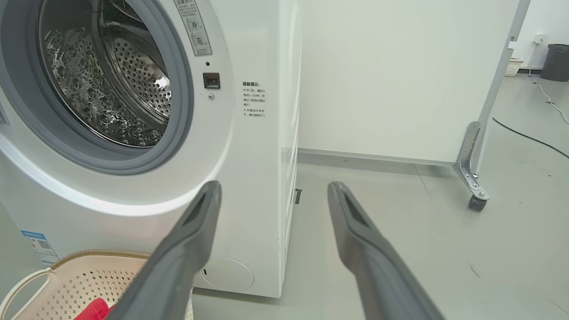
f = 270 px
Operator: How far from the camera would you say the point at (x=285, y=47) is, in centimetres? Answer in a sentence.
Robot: Measured from the camera, the point at (x=285, y=47) is 32.5 cm away.
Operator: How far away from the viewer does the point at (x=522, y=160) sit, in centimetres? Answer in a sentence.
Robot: The range from the camera to the point at (x=522, y=160) is 116.3 cm.
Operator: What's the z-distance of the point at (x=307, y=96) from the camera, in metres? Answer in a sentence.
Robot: The point at (x=307, y=96) has a depth from the camera of 0.922 m.
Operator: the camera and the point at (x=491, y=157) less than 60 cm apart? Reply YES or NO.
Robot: NO
